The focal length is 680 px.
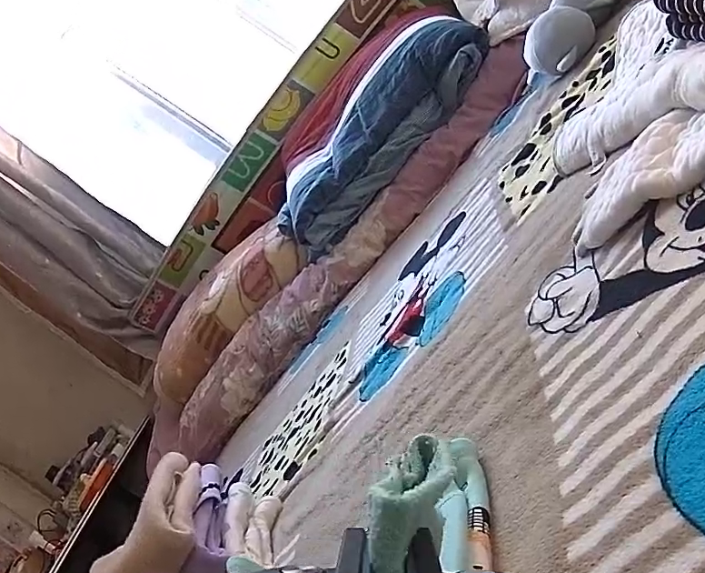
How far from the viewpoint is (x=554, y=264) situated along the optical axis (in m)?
0.491

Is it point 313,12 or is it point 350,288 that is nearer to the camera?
point 350,288

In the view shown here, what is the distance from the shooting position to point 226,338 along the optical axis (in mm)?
1542

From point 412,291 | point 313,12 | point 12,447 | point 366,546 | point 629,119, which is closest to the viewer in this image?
point 366,546

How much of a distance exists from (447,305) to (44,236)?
1.520 m

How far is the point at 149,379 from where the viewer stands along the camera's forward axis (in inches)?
82.01

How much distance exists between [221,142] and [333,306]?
0.786 meters

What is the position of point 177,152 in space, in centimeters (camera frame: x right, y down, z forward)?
(-50.2, -39.5, 189.4)

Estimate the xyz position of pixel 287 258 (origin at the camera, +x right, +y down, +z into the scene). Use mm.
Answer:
(-140, -61, 1461)

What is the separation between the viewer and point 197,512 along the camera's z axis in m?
0.645

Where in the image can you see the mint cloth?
[422, 489]

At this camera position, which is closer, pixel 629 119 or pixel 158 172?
pixel 629 119

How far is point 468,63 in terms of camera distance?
1193mm

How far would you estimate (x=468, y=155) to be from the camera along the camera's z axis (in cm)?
119.3

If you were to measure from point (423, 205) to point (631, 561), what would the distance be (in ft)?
3.412

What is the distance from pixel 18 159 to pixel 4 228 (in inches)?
8.43

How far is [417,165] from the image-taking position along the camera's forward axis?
1.256m

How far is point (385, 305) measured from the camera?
3.181 feet
